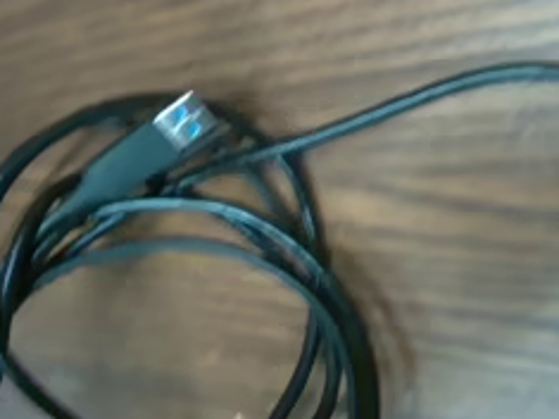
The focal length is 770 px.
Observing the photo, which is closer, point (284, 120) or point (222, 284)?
point (284, 120)

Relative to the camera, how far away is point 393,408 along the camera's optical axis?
23.9 cm

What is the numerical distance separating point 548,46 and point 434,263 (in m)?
0.069

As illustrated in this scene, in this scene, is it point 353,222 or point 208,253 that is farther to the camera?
point 208,253

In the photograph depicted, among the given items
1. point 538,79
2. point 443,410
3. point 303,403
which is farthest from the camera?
point 303,403

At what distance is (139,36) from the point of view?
0.865 ft

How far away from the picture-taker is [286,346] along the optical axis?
0.255m

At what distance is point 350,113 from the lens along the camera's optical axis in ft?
0.752

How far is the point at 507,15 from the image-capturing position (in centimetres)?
20.1

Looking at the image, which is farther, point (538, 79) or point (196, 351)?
point (196, 351)

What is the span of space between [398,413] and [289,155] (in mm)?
86

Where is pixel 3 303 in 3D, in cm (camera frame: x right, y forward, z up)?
(-9.3, 27.4, -3.2)

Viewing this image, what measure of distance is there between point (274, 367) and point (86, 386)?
0.086m

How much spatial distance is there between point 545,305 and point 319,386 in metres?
0.079

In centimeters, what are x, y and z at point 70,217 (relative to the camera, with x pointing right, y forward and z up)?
(-7.0, 27.0, -0.3)

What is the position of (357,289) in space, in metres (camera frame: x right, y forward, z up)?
(0.025, 0.238, -0.024)

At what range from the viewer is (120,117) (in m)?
0.270

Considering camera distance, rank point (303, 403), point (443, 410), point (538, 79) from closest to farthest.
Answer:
point (538, 79)
point (443, 410)
point (303, 403)

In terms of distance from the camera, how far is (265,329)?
0.258m

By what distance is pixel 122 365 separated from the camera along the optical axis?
29.2cm

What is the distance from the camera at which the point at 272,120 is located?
243 millimetres

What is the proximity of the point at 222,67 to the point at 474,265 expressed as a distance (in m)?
0.101
